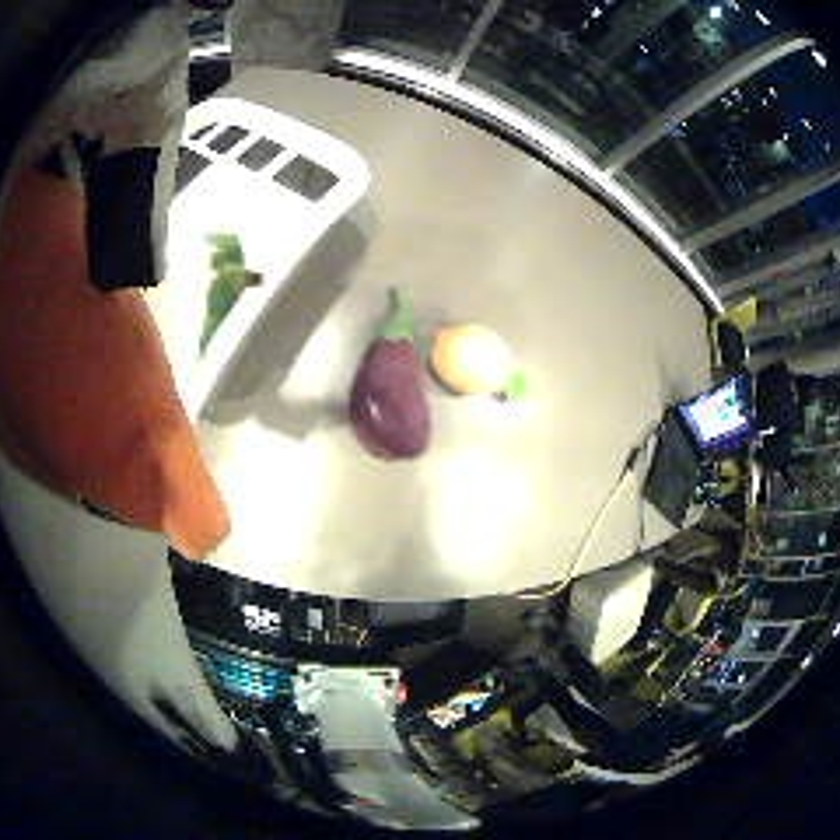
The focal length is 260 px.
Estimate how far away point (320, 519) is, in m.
0.269
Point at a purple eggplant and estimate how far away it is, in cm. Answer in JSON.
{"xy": [390, 421], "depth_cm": 24.8}
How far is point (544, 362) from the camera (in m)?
0.445
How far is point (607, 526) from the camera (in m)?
0.435
